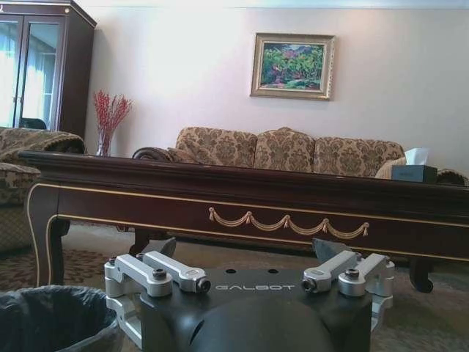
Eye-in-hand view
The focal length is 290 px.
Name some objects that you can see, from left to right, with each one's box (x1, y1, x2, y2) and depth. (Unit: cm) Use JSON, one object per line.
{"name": "black trash bin", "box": [0, 286, 123, 352], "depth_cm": 47.5}
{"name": "dark wood cabinet", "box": [0, 0, 96, 137], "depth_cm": 282.6}
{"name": "patterned brown sofa", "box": [0, 128, 85, 252], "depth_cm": 126.7}
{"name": "patterned rug", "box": [0, 250, 469, 352], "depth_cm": 109.2}
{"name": "red dried flower", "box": [94, 90, 133, 134], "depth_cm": 295.3}
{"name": "glass vase", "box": [96, 129, 114, 157], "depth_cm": 292.3}
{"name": "patterned brown sofa", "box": [133, 127, 405, 177], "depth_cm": 258.6}
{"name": "framed painting", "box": [251, 33, 335, 100], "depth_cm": 289.2}
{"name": "tissue box", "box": [391, 165, 437, 183], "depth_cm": 108.0}

